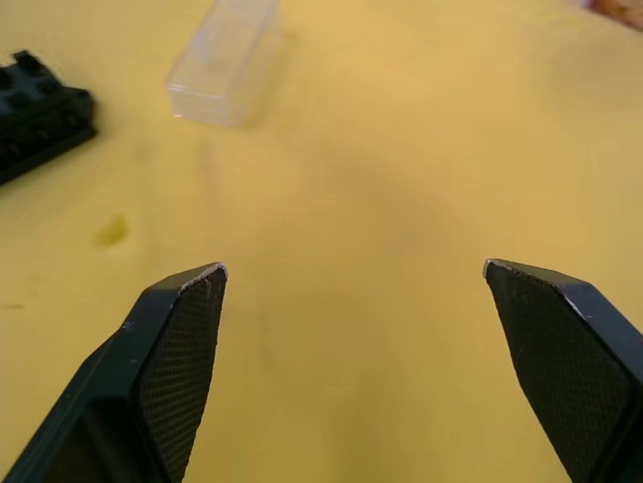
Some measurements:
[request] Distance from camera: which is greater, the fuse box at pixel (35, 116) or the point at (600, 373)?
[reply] fuse box at pixel (35, 116)
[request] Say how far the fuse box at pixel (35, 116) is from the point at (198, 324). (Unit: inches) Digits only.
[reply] 6.1
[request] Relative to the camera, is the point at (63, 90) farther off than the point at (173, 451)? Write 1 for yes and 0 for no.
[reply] 1
